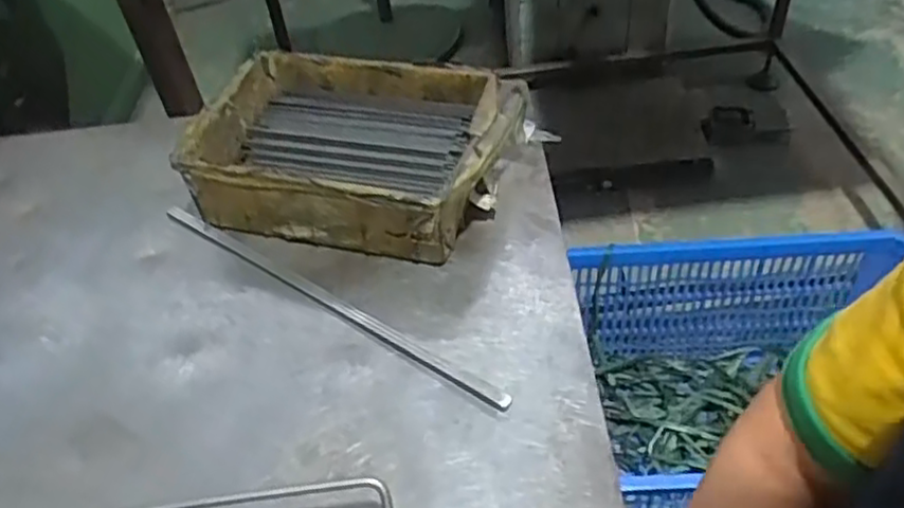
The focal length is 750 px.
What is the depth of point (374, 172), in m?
0.61
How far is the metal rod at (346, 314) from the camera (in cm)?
58.4
